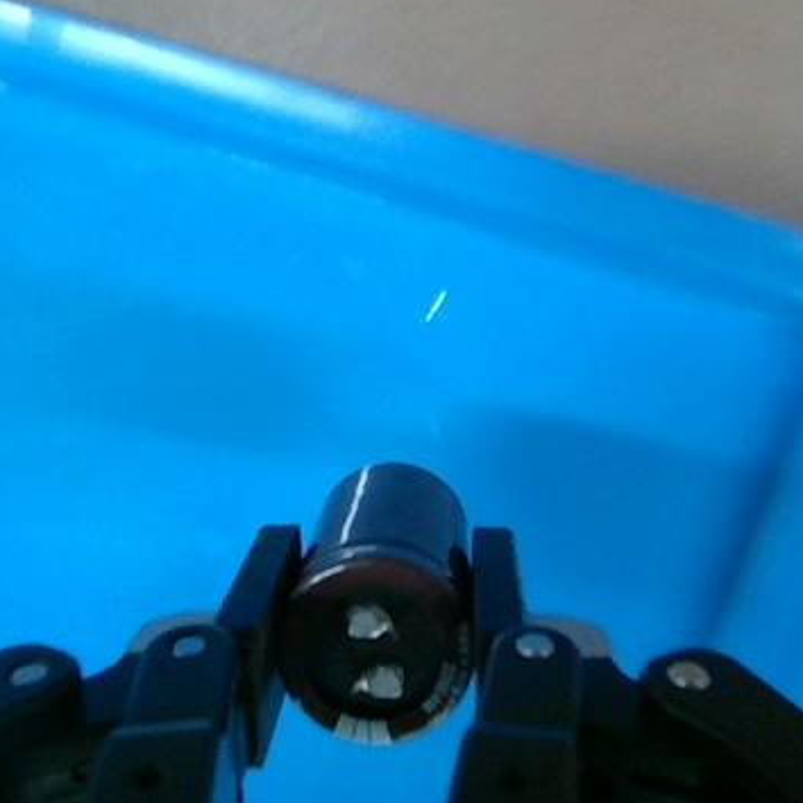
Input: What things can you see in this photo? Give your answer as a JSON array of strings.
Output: ["black gripper", "dark cylindrical component with two metal terminals", "blue tray", "beige surface"]
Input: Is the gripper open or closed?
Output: Closed on an object
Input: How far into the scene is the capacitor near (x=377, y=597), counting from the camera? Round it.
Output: roughly 13 centimeters
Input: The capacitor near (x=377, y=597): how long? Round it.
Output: roughly 5 centimeters
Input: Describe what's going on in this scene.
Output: A black two-fingered gripper has a dark cylinder with two metal terminals on its end between its fingers. Below it is a bright blue tray, with a plain beige-brown surface beyond the tray's edge.
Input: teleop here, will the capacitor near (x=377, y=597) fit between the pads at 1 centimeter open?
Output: nope
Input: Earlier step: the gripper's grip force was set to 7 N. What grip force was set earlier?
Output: The grip force was set to 7 N.
